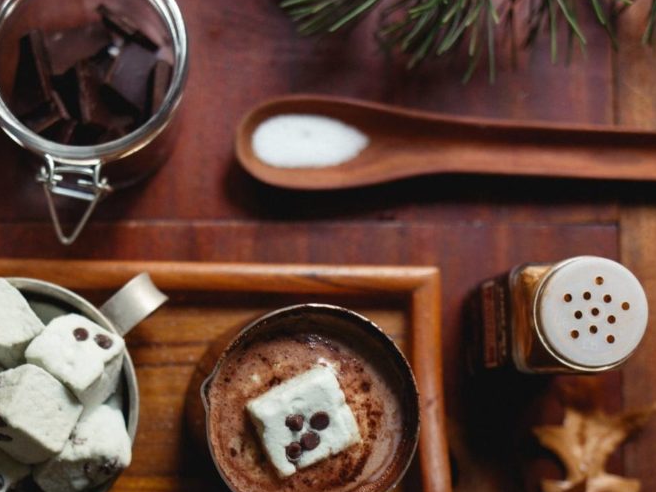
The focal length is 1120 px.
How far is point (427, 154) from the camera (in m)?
0.467
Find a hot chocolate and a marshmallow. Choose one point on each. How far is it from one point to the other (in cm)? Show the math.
Hot chocolate: pixel (361, 393), depth ≈ 40.5 cm
Marshmallow: pixel (304, 420), depth ≈ 38.7 cm
Offset in the image plane ≈ 2.3 cm
Depth offset = 40.5 - 38.7 = 1.8 cm
Straight-line distance = √(offset in the image plane² + depth offset²) = √(2.3² + 1.8²) = 2.9 cm
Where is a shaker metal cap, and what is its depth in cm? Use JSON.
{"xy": [592, 312], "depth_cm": 41.8}
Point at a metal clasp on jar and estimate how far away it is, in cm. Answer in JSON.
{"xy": [71, 189], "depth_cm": 45.9}
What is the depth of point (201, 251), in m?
0.466
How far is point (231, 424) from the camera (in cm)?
39.7
